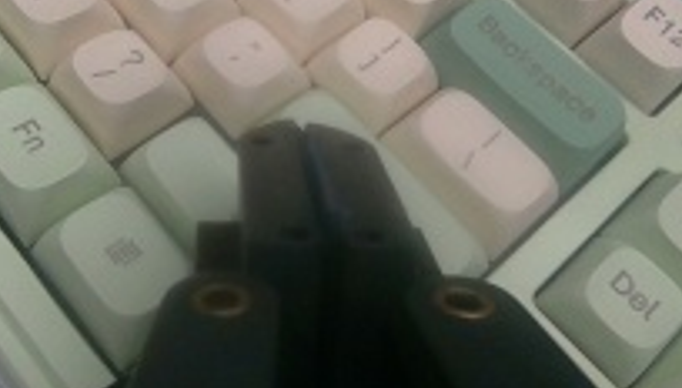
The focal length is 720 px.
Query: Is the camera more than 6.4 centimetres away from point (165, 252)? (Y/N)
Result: Y
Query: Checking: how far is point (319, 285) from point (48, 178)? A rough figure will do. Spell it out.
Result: five centimetres
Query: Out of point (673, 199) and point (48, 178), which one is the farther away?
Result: point (673, 199)
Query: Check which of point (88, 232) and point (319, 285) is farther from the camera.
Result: point (88, 232)
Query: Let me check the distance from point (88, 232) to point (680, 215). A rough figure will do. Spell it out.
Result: nine centimetres
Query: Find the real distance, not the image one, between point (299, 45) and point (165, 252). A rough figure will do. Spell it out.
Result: five centimetres
